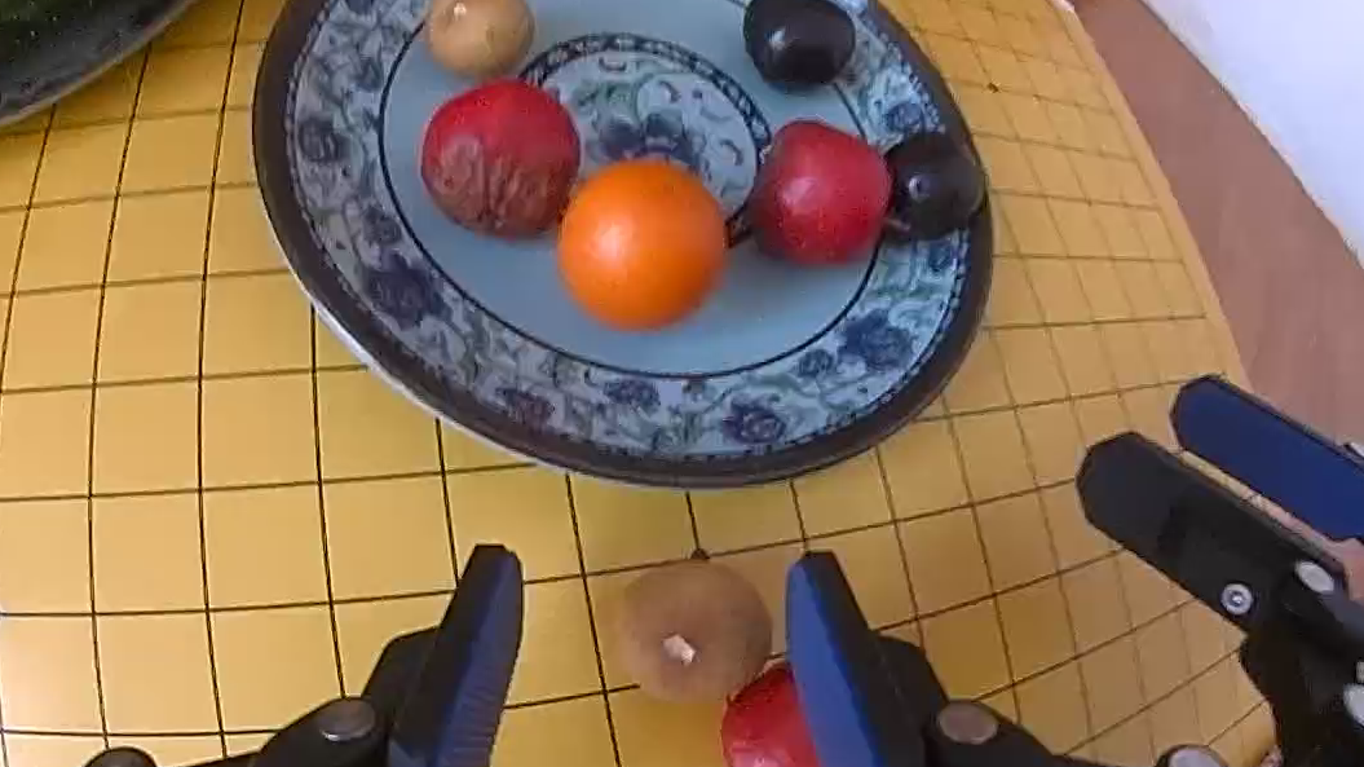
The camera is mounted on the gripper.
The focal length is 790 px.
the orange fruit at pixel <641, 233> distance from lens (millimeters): 134
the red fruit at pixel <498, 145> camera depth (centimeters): 14
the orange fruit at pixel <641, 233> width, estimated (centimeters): 3
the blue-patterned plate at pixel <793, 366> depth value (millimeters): 167
